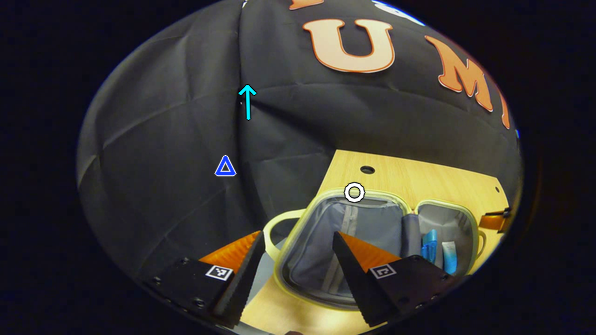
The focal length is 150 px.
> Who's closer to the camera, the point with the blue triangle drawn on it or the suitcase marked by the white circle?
suitcase marked by the white circle
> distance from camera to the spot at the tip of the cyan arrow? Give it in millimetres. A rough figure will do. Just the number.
530
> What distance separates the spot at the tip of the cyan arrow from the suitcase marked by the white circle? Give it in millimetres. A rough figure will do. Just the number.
625
